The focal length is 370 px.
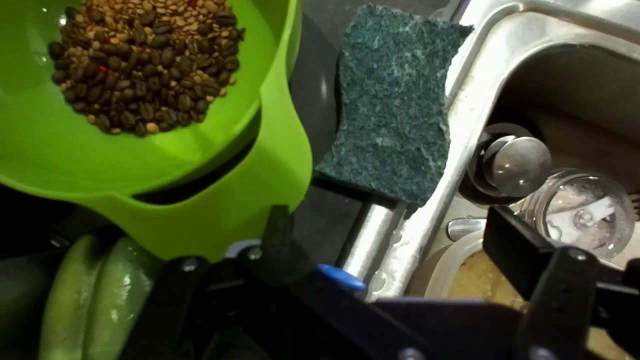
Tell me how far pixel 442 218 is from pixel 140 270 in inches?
6.69

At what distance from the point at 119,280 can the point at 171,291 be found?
0.089m

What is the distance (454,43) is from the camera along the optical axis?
0.683 ft

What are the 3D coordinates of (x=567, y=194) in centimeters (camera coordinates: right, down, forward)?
(22.5, 1.3, 33.5)

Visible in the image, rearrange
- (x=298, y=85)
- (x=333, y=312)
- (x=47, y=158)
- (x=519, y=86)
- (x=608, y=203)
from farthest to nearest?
(x=608, y=203) → (x=519, y=86) → (x=298, y=85) → (x=47, y=158) → (x=333, y=312)

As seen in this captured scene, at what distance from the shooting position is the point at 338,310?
0.084m

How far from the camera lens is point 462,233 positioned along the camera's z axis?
34.8cm

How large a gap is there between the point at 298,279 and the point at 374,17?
0.577ft

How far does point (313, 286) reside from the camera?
0.301 ft

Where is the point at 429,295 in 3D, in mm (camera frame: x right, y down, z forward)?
(91, 96, 304)

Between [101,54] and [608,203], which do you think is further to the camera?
[608,203]

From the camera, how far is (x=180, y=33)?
8.82 inches

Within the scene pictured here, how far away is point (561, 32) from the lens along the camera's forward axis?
0.225m

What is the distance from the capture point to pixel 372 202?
0.225 m

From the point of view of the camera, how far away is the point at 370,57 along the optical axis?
21.6 centimetres

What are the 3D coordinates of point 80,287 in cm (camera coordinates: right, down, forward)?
(-11.3, 5.0, 17.2)

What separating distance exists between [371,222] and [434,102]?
7.9cm

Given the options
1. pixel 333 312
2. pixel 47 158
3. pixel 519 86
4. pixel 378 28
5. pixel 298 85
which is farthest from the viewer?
pixel 519 86

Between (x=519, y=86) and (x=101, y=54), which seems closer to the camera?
(x=101, y=54)

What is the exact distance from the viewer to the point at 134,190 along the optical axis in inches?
6.10

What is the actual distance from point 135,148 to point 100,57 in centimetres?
5.8

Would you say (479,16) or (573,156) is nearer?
(479,16)

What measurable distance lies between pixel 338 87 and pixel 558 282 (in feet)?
0.561
